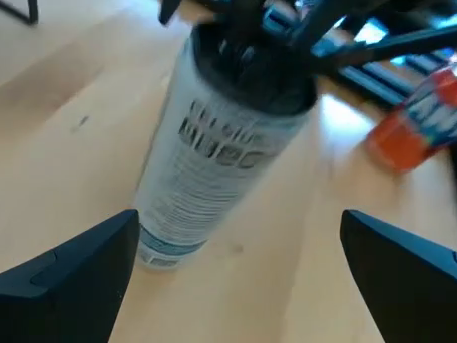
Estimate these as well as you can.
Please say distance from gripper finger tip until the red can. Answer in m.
0.300 m.

